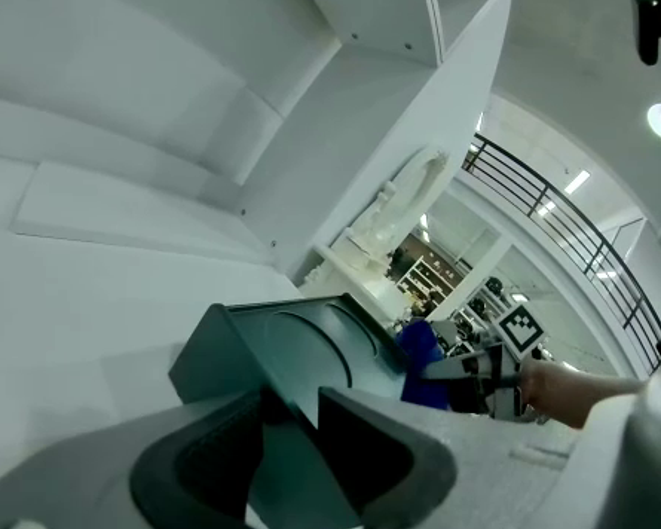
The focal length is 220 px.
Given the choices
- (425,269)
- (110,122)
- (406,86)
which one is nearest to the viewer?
(110,122)

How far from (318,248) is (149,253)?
827mm

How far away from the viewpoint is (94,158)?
21.9 centimetres

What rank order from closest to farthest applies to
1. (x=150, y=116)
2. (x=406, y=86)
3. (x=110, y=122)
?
(x=110, y=122)
(x=150, y=116)
(x=406, y=86)

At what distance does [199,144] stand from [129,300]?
370mm

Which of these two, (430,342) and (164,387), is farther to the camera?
(430,342)

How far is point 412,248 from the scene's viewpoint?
14.625 feet

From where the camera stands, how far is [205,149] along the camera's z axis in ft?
1.29

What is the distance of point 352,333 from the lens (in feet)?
0.83

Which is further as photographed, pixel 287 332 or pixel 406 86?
pixel 406 86

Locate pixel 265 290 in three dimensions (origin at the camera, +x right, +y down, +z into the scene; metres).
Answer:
(-0.104, 0.042, 0.346)

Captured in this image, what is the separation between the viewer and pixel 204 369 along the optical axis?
115 mm

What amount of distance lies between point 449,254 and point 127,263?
15.356 ft

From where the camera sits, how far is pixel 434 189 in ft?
5.04

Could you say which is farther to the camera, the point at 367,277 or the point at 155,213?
the point at 367,277

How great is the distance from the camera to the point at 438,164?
1.32m

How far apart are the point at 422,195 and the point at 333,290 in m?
1.02

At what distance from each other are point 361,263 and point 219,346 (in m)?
1.04

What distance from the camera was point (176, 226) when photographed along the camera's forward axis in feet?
0.92

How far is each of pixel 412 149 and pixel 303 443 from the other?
121.6 centimetres

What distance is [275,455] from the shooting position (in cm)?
9.0

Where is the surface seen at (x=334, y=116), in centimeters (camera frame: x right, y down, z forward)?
(1.8, -30.1, 42.1)

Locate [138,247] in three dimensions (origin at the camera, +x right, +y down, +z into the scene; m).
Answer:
(-0.221, -0.024, 0.203)
